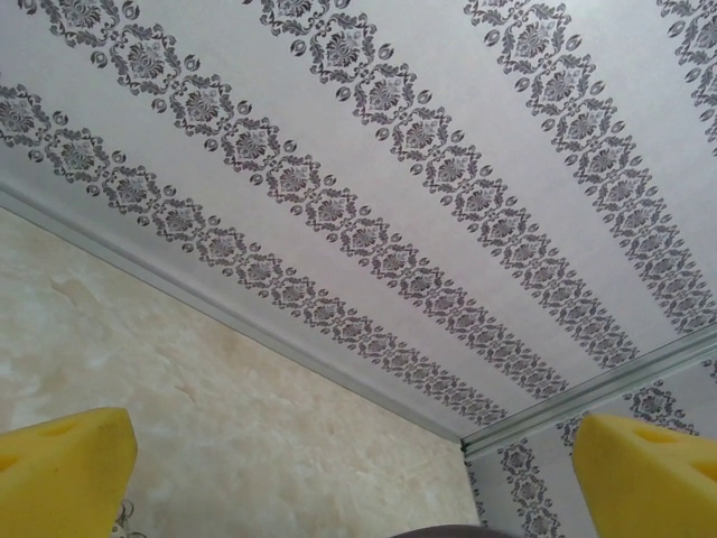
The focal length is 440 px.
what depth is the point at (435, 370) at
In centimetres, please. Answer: 77.2cm
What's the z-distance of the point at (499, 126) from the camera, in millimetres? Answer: 473mm
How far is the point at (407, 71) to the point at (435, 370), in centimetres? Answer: 51.3cm
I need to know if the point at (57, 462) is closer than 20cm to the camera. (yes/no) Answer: Yes
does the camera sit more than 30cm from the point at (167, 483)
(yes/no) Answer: Yes
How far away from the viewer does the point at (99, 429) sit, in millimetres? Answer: 83mm
